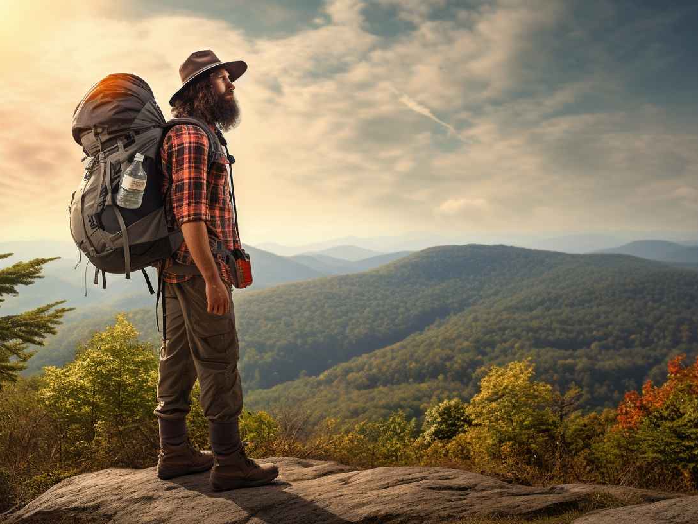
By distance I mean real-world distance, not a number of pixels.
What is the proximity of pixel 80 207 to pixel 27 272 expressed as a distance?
11.2 meters

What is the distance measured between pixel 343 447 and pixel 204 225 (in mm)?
4954

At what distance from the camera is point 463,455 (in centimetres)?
2516

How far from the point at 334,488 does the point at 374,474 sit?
52 centimetres

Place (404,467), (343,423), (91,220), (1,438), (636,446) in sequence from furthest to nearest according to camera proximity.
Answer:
(343,423)
(636,446)
(1,438)
(404,467)
(91,220)

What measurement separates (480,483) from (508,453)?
14.2 m

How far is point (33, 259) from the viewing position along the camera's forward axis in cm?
1193

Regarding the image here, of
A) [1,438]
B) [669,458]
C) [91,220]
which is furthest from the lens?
[669,458]

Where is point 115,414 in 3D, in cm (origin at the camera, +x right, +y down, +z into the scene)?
(-533, 347, 1044)

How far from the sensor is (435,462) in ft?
19.0

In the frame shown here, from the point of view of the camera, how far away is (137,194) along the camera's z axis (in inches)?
110

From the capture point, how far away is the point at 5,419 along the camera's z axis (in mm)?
11713

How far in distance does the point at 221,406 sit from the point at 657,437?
16.5 metres

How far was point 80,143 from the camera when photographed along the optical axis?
301 cm

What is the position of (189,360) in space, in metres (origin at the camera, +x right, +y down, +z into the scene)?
(-1.21, 0.74, 3.46)

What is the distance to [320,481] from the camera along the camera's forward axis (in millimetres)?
3907

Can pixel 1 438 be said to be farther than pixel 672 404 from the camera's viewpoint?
No

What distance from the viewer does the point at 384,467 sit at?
169 inches

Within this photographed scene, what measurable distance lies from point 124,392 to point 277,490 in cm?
932

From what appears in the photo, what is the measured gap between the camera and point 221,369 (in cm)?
316

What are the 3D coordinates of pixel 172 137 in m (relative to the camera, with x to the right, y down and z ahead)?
(-1.13, -0.79, 2.93)

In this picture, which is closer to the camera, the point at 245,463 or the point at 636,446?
the point at 245,463

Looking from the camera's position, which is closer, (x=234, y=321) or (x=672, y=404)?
(x=234, y=321)
